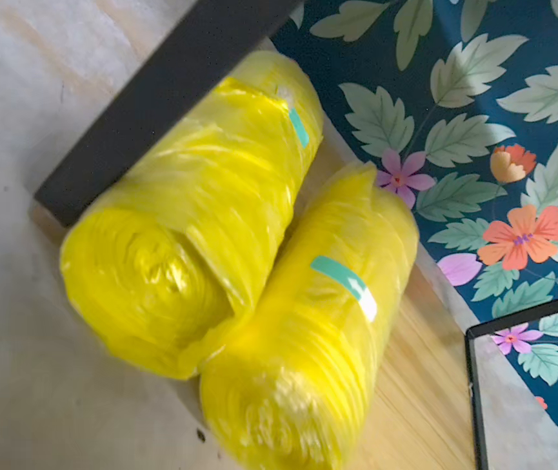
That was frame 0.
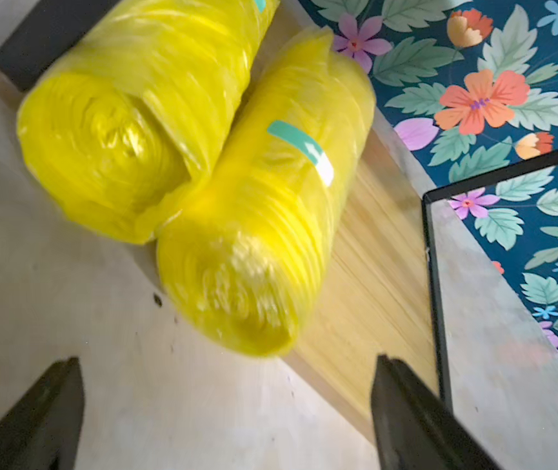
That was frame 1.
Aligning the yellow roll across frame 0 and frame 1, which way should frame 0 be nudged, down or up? up
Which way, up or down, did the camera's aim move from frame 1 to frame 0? up
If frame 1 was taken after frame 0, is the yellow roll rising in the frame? yes
